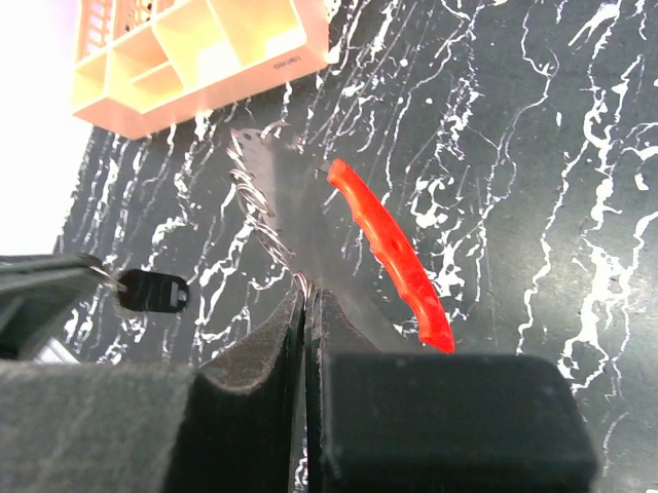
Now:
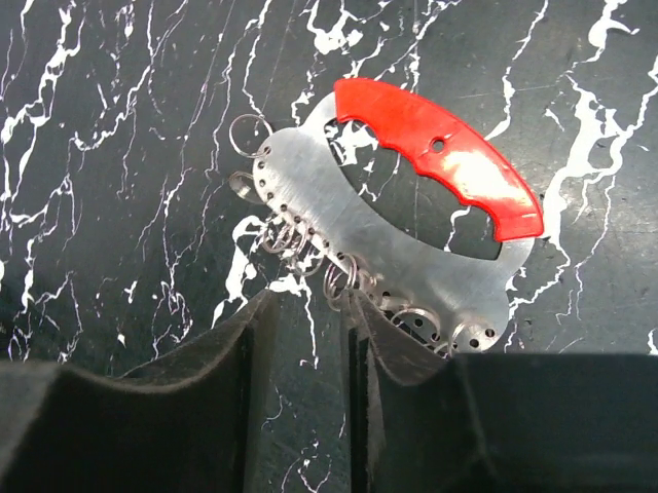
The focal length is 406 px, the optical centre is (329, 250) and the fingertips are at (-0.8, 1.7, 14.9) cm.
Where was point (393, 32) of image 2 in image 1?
[467, 214]
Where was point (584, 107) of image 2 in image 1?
[597, 256]
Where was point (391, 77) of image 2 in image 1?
[468, 241]
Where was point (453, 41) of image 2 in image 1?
[506, 219]
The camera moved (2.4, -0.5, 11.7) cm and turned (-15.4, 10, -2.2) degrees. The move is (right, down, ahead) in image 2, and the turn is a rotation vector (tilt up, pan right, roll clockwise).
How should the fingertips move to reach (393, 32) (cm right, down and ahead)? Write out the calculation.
In image 1: (467, 214)
Lens distortion: small
With the camera's turn undone = (467, 214) rotated by (15.4, -10, 2.2) degrees = (400, 107)
Disparity in y = 107 − 32 = 75 px
Pixels from centre = 107 − 250 = -143 px
Depth = (focal length × move down − pixels from centre × move ahead) ÷ disparity = (406 × (-0.5) − (-143) × 11.7) ÷ 75 = (-203 − (-1673.1)) ÷ 75 = 1470.1 ÷ 75 = 19.6 cm
Right of the camera = (x − centre x) × depth ÷ focal length = (393 − 329) × 19.6 ÷ 406 = 3.1 cm
Down from the camera = (y − centre y) × depth ÷ focal length = (32 − 250) × 19.6 ÷ 406 = -10.5 cm
Offset = (right, down, depth) − fingertips = (3.1, -10.5, 19.6) − (-0.8, 1.7, 14.9) = (3.9, -12.2, 4.7) cm
Between the fingers? no
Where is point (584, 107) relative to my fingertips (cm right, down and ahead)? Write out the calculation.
In image 1: (597, 256)
Lens distortion: small
With the camera's turn undone = (597, 256) rotated by (15.4, -10, 2.2) degrees = (512, 158)
Disparity in x = 512 − 584 = -72 px
Pixels from centre = 512 − 329 = 183 px
Depth = (focal length × move right − pixels from centre × move ahead) ÷ disparity = (406 × 2.4 − 183 × 11.7) ÷ (-72) = (974.4 − 2141.1) ÷ (-72) = -1166.7 ÷ (-72) = 16.2 cm
Right of the camera ≈ 10.3 cm
Down from the camera ≈ -5.8 cm
Offset = (right, down, depth) − fingertips = (10.3, -5.8, 16.2) − (-0.8, 1.7, 14.9) = (11.1, -7.5, 1.3) cm
Between the fingers? no
